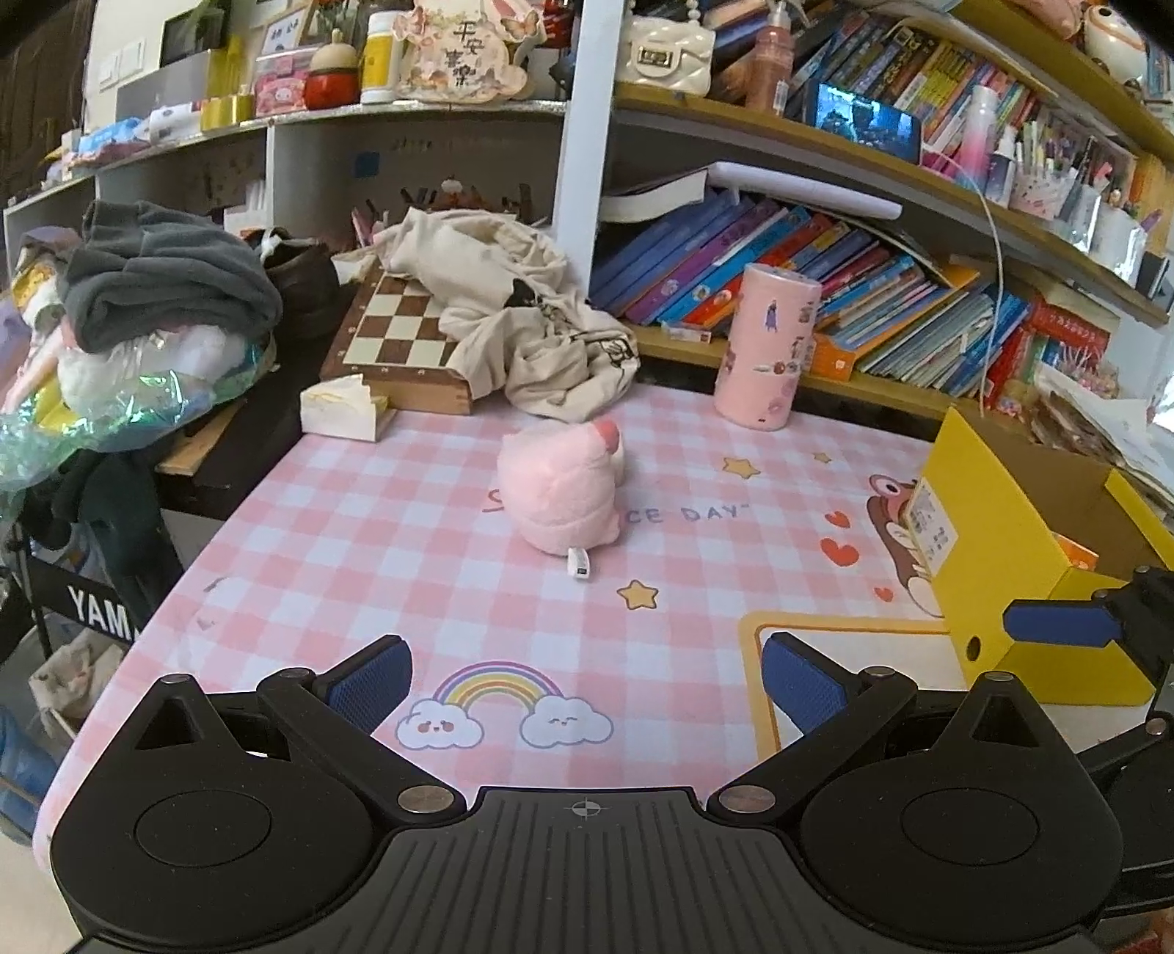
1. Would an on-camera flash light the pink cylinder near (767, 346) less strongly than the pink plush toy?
yes
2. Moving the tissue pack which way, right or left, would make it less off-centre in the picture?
right
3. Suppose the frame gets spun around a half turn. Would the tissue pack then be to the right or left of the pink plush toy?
right
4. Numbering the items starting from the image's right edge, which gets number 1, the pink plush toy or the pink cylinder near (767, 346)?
the pink cylinder
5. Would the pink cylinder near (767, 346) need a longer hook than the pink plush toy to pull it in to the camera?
yes
